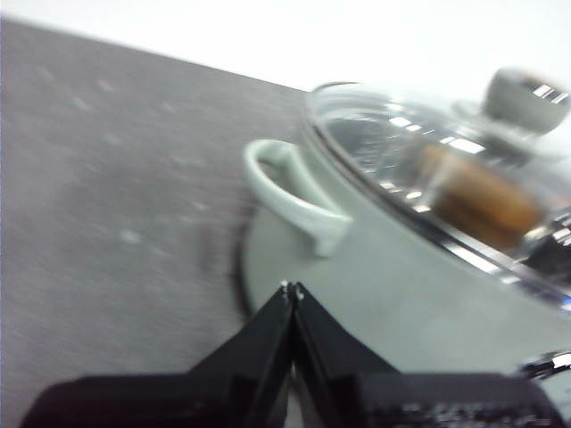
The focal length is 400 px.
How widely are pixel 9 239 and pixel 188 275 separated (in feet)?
0.381

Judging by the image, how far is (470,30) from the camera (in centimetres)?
78.2

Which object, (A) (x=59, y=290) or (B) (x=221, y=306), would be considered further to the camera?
(B) (x=221, y=306)

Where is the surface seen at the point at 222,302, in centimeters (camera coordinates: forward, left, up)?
(28.1, 4.8, -6.1)

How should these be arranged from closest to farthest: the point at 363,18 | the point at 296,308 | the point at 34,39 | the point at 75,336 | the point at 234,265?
the point at 296,308 < the point at 75,336 < the point at 234,265 < the point at 34,39 < the point at 363,18

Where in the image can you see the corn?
(477, 197)

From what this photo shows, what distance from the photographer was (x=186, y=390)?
0.180 feet

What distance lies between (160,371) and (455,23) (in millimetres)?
799

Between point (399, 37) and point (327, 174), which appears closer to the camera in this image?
point (327, 174)

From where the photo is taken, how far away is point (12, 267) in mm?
248

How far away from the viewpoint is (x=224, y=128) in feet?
1.663

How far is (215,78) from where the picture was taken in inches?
25.69

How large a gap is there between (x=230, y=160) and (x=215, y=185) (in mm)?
58

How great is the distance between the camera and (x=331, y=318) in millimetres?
104

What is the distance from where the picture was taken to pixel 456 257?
6.55 inches

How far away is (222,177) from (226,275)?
0.458 feet

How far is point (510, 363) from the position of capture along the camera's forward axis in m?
0.186

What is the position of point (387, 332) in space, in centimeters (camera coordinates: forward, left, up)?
(19.1, -4.5, -5.6)
